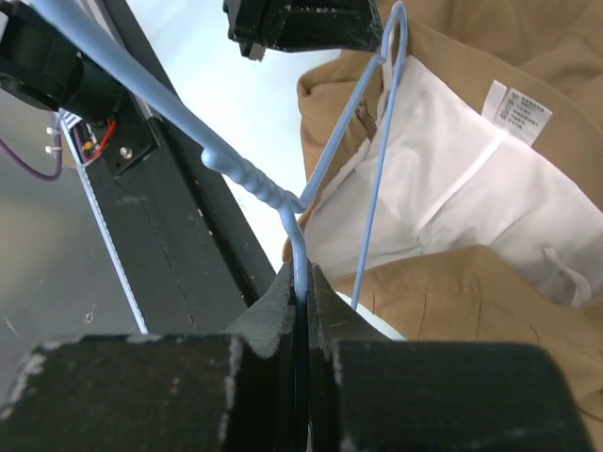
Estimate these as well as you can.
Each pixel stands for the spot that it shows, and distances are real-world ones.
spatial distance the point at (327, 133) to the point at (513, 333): 22 centimetres
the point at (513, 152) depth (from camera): 27 centimetres
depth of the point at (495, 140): 28 centimetres
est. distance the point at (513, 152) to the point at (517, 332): 13 centimetres
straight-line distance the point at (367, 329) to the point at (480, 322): 23 centimetres
